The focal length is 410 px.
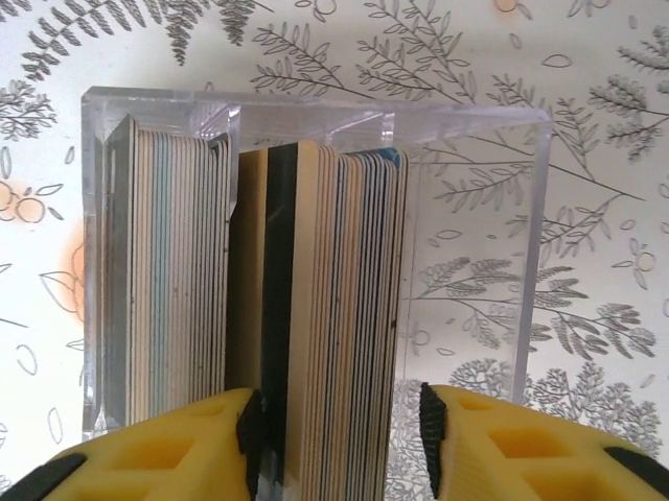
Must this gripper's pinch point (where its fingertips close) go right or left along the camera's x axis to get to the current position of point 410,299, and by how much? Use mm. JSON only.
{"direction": "right", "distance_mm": 26}

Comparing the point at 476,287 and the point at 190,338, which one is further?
the point at 476,287

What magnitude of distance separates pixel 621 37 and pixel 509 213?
0.079 m

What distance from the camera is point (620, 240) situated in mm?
162

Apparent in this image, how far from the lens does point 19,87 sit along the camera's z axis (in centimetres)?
12.6

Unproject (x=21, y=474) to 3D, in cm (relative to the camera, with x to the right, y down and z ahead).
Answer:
(-10.8, 7.6, 13.8)

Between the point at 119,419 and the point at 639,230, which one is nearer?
the point at 119,419

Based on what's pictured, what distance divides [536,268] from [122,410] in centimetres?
14.5

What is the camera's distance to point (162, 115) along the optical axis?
5.28 inches

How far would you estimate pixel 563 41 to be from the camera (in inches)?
5.90

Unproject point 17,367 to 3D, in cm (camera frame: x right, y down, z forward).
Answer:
(-10.7, 3.9, 13.4)

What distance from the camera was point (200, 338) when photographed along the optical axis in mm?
81

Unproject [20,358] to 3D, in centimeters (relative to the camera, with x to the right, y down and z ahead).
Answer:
(-10.5, 3.6, 13.4)

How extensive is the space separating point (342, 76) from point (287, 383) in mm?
106

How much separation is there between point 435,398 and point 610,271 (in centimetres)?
12.3

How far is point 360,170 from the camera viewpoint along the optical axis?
0.247ft

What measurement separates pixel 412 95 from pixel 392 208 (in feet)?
0.271

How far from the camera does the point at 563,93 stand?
0.152m

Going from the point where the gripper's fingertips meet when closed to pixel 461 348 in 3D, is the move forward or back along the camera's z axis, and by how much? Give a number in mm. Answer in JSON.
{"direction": "forward", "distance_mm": 63}

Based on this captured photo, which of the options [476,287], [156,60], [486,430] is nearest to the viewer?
[486,430]

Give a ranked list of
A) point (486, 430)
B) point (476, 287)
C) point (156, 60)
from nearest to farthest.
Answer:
1. point (486, 430)
2. point (156, 60)
3. point (476, 287)

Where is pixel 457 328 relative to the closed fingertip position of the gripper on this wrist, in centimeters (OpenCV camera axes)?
(4.4, -0.6, 6.2)

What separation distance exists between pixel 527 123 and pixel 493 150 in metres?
0.017

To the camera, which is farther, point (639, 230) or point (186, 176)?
point (639, 230)

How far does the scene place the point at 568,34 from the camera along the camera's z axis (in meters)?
0.150

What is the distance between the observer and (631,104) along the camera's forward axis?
0.157m

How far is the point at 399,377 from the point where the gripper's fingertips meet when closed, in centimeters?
6.6
